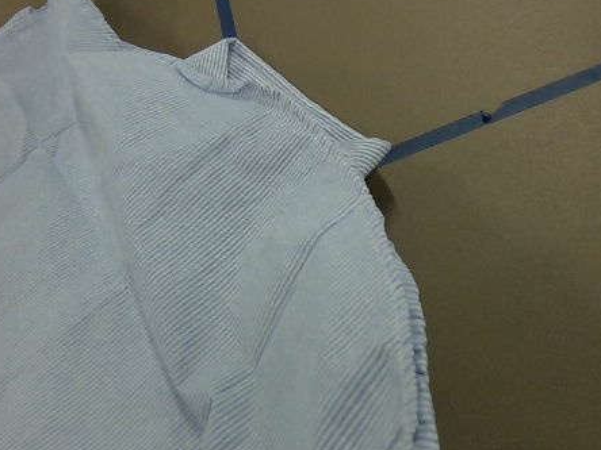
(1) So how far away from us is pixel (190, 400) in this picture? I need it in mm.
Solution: 286 mm
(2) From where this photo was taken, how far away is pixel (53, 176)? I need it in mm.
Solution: 413 mm
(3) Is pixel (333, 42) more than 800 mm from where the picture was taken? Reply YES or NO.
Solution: NO
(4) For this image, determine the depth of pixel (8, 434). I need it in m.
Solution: 0.33 m
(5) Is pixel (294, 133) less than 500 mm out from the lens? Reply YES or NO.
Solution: YES
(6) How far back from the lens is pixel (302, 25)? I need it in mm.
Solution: 411 mm
